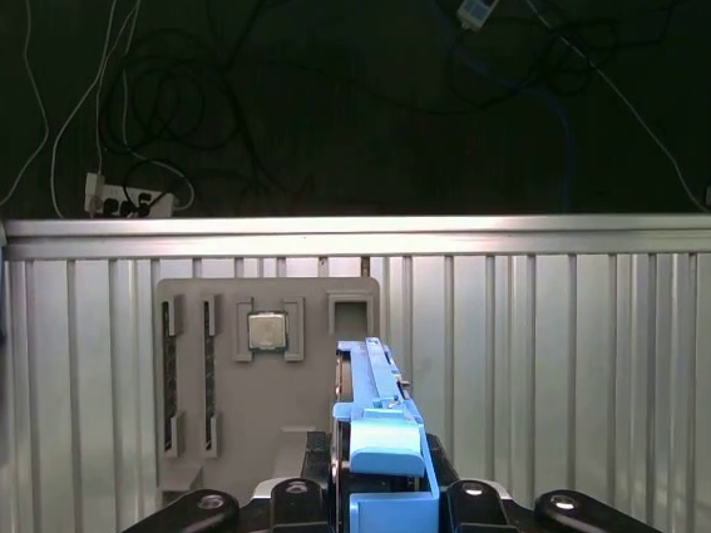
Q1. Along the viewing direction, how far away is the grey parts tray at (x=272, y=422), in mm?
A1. 466 mm

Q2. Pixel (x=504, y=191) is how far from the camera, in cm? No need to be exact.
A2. 133 cm

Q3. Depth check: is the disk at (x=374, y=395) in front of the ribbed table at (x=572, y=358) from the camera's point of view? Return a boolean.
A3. true

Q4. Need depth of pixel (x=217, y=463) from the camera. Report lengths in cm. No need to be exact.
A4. 47 cm

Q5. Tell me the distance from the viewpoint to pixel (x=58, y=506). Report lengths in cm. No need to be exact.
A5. 47 cm

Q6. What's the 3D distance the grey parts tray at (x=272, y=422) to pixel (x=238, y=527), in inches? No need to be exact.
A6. 15 in

